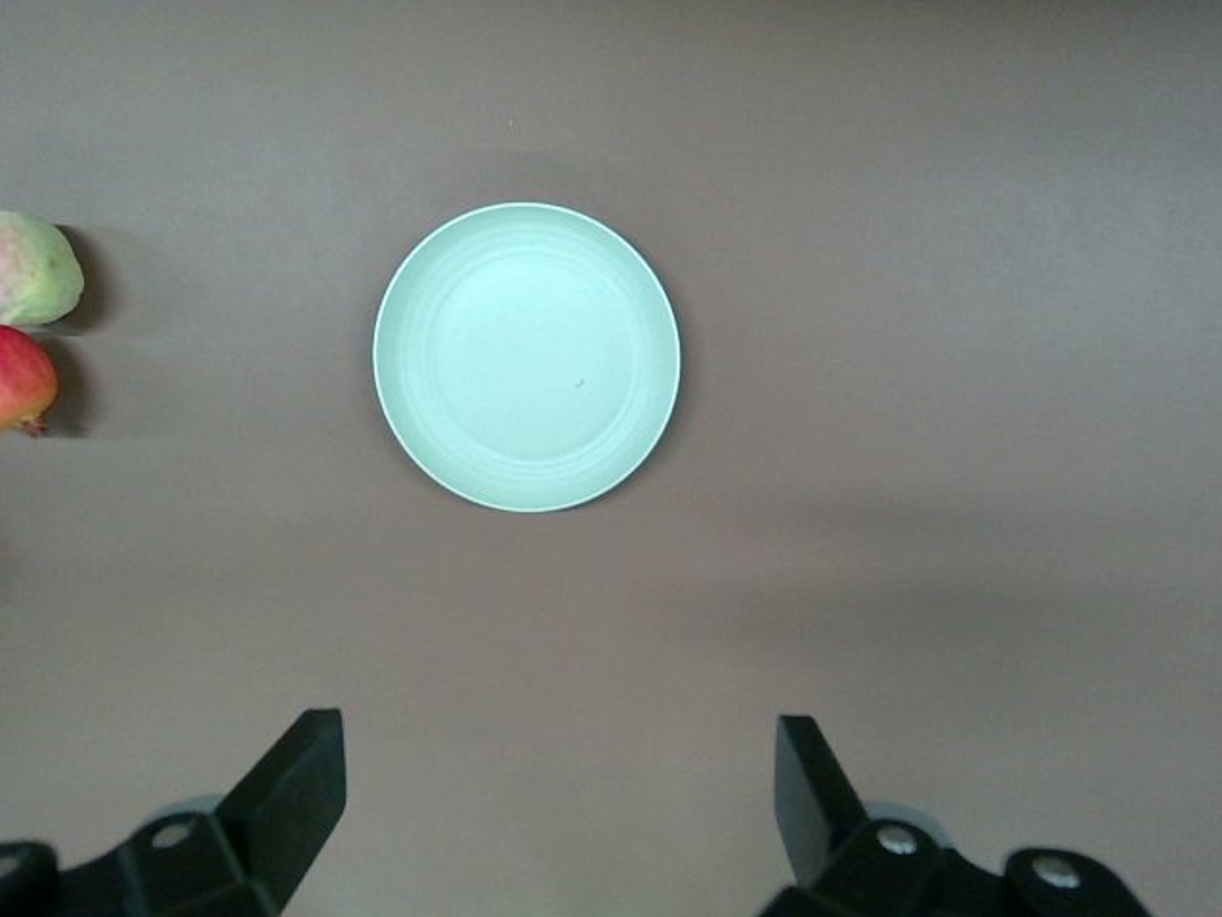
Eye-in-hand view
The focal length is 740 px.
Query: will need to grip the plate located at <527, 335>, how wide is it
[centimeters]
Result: ~22.7 cm.
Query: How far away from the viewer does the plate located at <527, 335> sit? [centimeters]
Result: ~56.1 cm.
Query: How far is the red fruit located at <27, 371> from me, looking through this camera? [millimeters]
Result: ~532 mm.
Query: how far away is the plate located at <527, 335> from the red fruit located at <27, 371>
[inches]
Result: ~14.3 in.
